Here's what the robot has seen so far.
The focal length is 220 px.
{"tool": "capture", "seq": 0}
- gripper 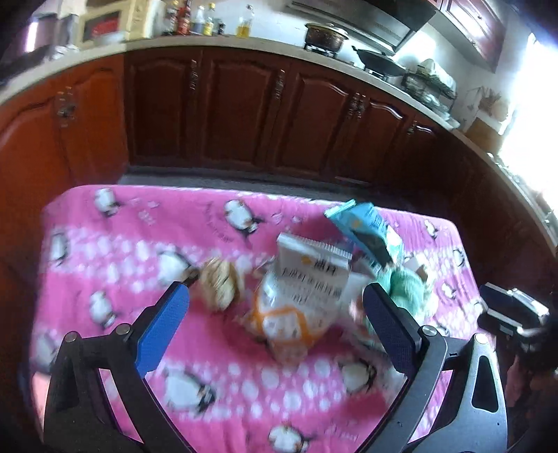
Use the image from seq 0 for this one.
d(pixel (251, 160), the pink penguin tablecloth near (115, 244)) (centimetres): 100.8
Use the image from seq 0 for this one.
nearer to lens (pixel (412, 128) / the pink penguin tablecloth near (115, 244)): pink penguin tablecloth near (115, 244)
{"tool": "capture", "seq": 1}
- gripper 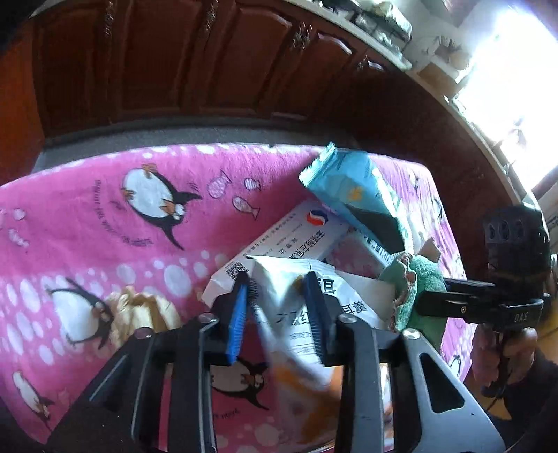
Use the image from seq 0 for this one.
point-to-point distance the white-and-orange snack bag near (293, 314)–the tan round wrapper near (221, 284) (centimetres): 7.7
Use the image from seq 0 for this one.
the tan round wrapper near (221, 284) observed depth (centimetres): 20.7
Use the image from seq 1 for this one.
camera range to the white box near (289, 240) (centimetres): 15.8
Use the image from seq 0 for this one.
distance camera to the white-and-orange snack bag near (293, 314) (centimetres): 19.7
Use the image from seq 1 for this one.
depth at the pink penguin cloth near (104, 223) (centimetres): 11.0
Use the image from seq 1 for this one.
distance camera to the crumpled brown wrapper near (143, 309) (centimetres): 9.2
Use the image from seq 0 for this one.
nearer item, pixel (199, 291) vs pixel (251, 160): pixel (199, 291)
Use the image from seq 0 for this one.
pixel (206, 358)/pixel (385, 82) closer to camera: pixel (206, 358)
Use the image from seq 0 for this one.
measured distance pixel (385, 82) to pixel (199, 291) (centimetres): 123.9
